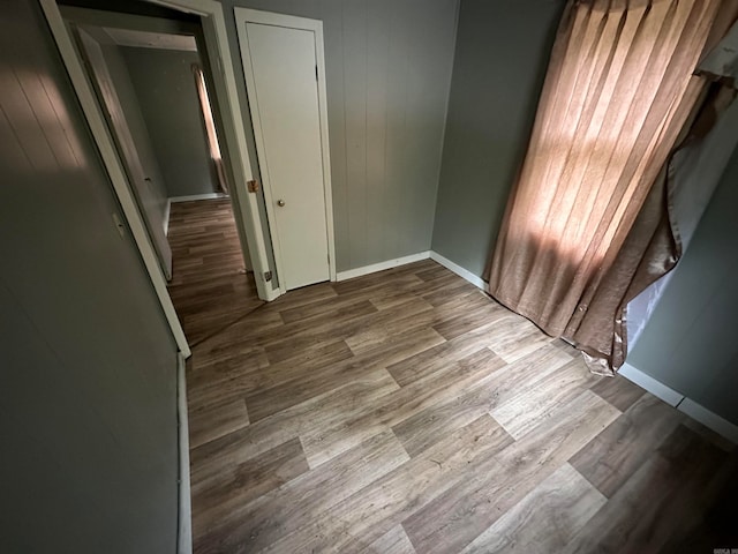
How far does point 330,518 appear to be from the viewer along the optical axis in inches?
48.2

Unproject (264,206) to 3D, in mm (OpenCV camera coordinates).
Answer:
(-834, -567, 2301)

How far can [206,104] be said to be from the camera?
5.11m

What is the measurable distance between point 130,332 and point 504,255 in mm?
2499

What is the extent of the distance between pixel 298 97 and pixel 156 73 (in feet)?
14.1

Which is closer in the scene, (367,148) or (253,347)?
(253,347)

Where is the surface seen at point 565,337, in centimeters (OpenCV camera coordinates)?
(146, 45, 213)

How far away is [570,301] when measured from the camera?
1993mm

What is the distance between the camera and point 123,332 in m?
1.12

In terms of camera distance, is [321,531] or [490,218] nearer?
[321,531]

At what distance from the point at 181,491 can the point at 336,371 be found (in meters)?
0.94

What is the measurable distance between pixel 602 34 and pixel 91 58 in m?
3.35

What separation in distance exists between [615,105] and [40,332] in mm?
2514

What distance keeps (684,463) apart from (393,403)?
147 cm

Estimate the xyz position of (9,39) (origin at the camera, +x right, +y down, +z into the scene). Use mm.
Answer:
(-1067, -704, 855)

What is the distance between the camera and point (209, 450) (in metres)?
1.46

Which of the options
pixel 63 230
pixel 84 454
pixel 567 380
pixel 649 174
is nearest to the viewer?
pixel 84 454

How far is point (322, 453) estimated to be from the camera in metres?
1.46

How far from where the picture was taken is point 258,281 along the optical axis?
2559 millimetres

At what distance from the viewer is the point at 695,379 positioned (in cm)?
161

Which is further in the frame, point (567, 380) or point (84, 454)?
point (567, 380)

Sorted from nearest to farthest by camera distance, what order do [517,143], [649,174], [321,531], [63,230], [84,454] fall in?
1. [84,454]
2. [63,230]
3. [321,531]
4. [649,174]
5. [517,143]

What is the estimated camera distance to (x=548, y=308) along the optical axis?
85.0 inches
